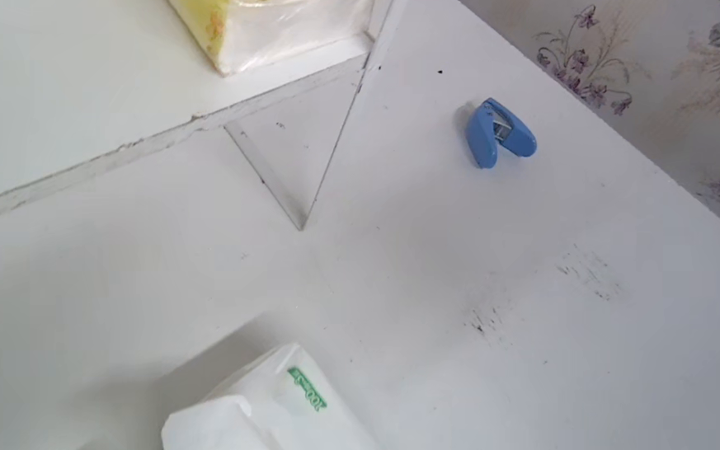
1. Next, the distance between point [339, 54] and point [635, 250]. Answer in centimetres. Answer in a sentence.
I'd say 34.6 cm.
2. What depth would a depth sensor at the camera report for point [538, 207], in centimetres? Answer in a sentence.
It's about 50.7 cm away.
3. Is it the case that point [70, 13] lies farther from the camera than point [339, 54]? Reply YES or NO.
NO
